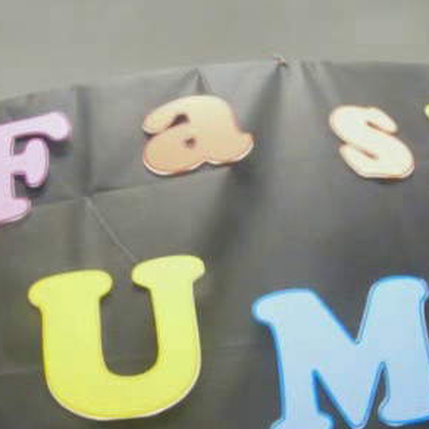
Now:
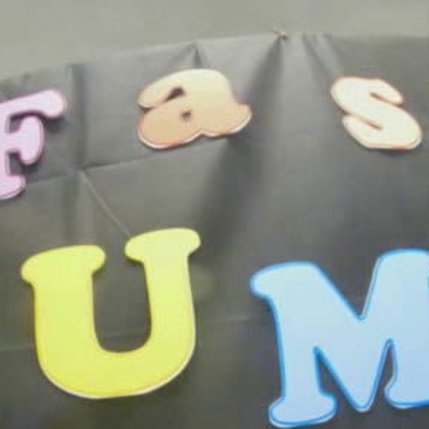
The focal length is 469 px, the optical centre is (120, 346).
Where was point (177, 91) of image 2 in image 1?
[180, 118]
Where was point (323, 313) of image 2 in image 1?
[321, 338]
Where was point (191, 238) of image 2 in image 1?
[196, 265]
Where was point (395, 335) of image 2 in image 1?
[388, 358]
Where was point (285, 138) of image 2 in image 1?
[285, 167]
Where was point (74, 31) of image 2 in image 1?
[75, 51]
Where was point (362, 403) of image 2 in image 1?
[357, 422]
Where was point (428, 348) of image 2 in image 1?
[419, 370]
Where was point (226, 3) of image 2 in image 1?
[220, 24]
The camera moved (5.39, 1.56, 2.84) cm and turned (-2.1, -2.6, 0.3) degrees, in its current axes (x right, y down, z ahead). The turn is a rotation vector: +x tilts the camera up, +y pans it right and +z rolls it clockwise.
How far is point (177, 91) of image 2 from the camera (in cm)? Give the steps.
Match in image 1: (180, 118)
Lens distortion: too large to triangulate
Depth by eye ≈ 95.8 cm
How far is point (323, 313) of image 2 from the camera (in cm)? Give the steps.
Match in image 1: (321, 338)
Lens distortion: too large to triangulate
Depth by eye ≈ 79.6 cm
